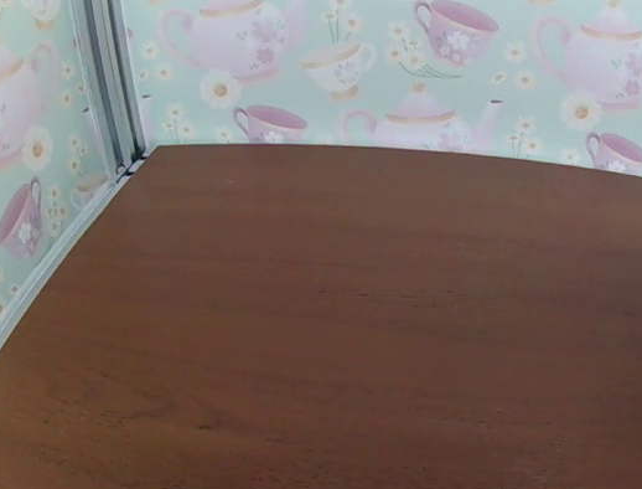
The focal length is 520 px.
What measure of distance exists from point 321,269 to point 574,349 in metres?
0.15

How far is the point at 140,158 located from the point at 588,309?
1.359ft

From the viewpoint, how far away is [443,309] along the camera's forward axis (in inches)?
10.54

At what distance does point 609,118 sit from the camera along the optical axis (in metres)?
0.40

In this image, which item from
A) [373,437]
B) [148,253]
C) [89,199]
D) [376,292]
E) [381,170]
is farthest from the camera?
[89,199]

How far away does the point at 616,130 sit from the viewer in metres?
0.40

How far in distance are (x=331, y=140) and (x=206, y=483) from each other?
1.103 ft

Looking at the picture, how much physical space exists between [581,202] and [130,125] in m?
0.40

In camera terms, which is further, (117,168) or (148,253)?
(117,168)

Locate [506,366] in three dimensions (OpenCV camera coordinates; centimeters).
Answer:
(8.8, 5.7, 23.3)

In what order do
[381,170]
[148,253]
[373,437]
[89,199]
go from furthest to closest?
1. [89,199]
2. [381,170]
3. [148,253]
4. [373,437]

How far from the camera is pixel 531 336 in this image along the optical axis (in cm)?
24.7

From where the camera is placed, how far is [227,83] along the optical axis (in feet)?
1.47

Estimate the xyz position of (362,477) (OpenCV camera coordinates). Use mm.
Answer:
(16, 91, 193)

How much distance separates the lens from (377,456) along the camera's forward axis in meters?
0.20

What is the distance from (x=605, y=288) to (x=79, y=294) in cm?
31.4

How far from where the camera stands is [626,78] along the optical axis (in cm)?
37.4

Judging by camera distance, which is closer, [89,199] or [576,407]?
[576,407]

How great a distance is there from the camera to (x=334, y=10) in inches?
15.62

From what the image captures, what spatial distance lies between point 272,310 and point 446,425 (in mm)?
110

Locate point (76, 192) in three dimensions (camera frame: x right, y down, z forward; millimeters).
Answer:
(-220, -50, 432)

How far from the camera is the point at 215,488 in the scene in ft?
0.63

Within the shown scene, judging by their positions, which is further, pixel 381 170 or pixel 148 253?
pixel 381 170
